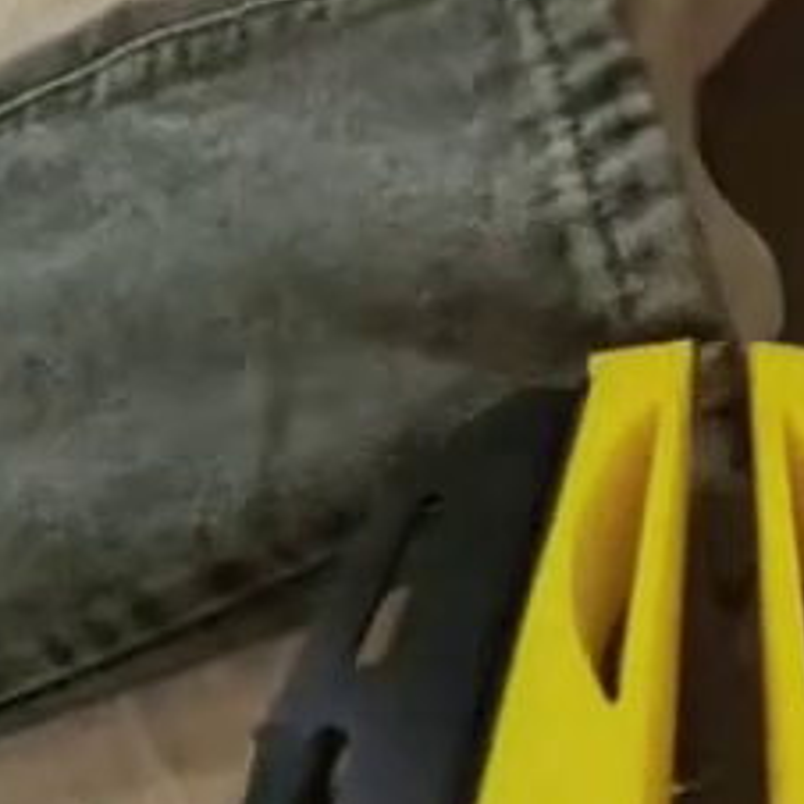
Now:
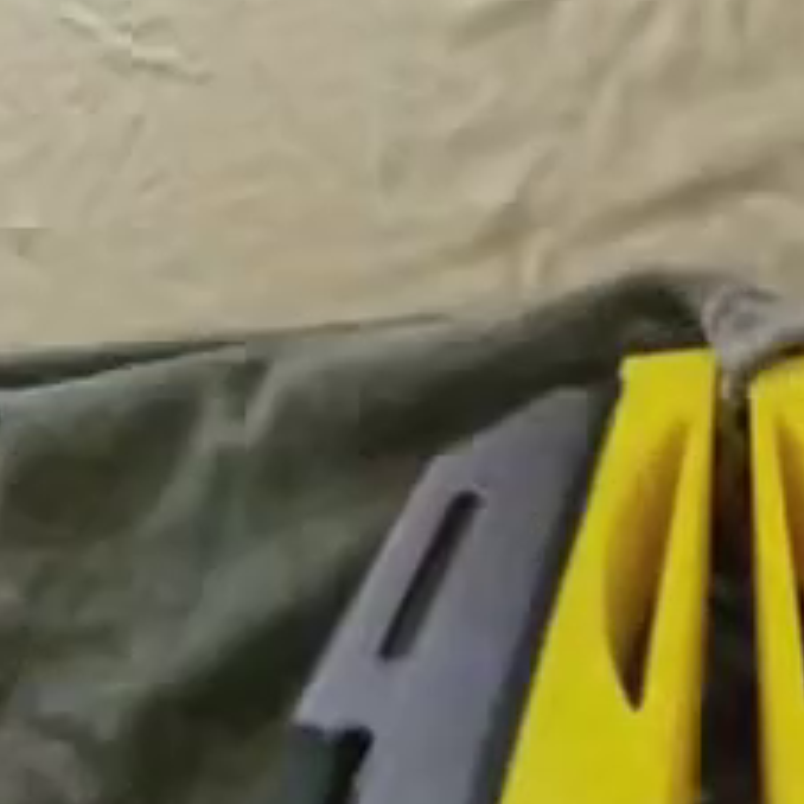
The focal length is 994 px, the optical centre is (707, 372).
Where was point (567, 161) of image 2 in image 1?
out of view
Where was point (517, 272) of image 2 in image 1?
out of view
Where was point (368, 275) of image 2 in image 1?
out of view
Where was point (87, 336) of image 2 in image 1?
out of view
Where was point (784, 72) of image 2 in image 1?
out of view
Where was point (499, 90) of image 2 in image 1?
out of view
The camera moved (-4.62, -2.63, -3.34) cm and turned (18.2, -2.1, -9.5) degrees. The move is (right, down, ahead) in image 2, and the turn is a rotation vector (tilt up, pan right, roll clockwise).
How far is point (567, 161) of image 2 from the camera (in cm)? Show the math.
In image 1: out of view, so can't triangulate
Depth ≈ 31.1 cm
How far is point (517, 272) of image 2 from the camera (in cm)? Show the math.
In image 1: out of view, so can't triangulate
Depth ≈ 29.9 cm
